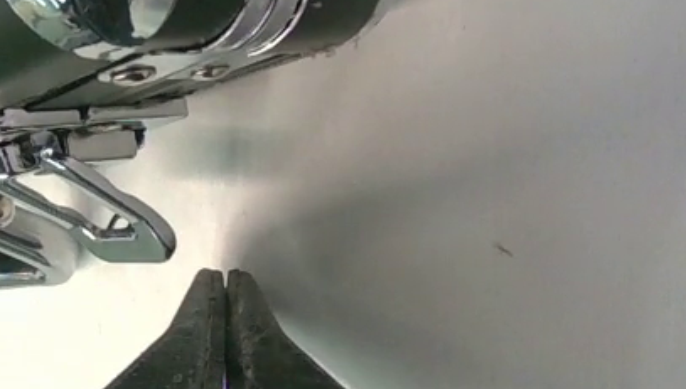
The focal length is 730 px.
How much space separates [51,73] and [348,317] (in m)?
0.074

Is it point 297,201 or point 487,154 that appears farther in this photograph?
point 297,201

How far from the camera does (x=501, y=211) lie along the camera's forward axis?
0.117 m

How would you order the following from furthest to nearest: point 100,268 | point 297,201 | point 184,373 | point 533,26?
point 100,268
point 297,201
point 533,26
point 184,373

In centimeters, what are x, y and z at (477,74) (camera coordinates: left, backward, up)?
(-2.0, -11.5, 1.8)

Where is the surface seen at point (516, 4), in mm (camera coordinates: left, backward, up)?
(-25, -110, 28)

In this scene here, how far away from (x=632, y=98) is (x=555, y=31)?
0.046 ft

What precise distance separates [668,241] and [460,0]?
45 mm

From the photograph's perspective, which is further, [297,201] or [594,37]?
[297,201]

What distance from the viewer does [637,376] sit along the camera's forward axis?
0.110 meters

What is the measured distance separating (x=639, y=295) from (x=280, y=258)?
63 millimetres

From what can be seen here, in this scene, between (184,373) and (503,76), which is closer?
(184,373)

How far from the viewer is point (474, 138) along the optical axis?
0.117 metres

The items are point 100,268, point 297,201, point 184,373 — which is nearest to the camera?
point 184,373

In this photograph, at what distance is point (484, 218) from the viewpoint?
0.118m

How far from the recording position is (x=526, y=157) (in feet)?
0.371

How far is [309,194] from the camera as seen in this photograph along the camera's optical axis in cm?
13.6

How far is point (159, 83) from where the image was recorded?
10.1cm

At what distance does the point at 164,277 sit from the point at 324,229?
0.154ft

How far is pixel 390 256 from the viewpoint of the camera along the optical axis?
12.9 cm

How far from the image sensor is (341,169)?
0.429ft

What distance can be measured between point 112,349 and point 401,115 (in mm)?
101

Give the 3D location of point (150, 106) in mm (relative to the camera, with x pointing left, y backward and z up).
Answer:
(33, -123, 15)
